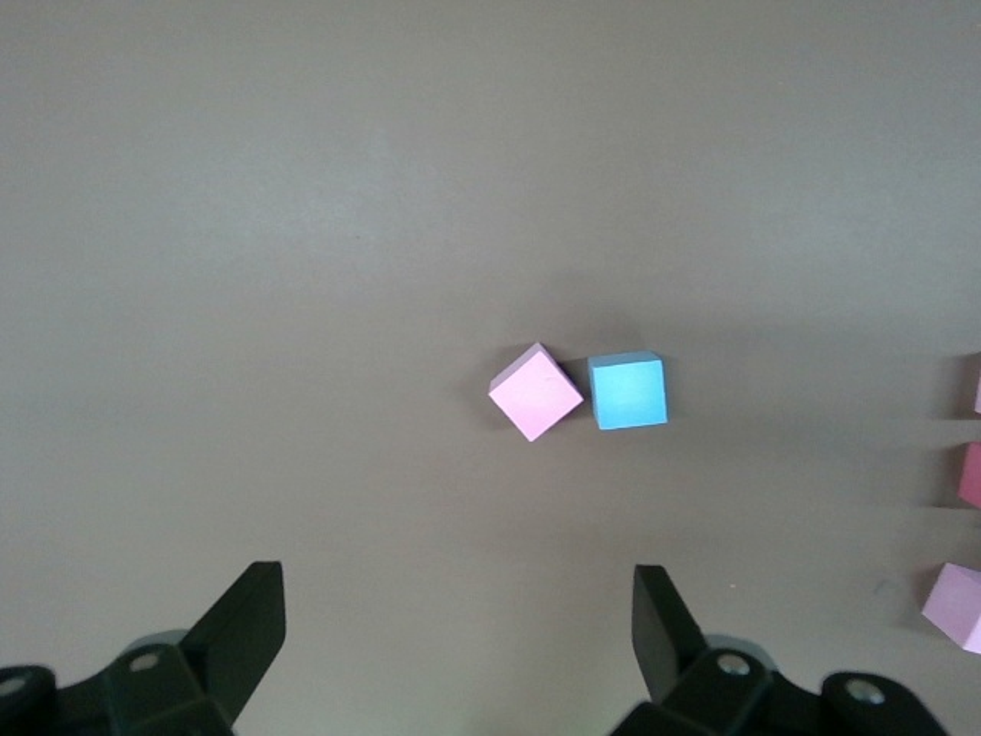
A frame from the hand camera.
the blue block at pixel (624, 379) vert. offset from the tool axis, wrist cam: 2.5 cm up
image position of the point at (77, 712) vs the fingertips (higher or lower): Lower
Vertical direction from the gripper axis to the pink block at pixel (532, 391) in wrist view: Up
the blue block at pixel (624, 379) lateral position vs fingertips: 12.6 cm to the right
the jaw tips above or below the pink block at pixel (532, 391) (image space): Below
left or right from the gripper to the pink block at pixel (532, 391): Right
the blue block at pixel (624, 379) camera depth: 53.6 cm
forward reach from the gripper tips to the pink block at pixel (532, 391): 37.9 cm
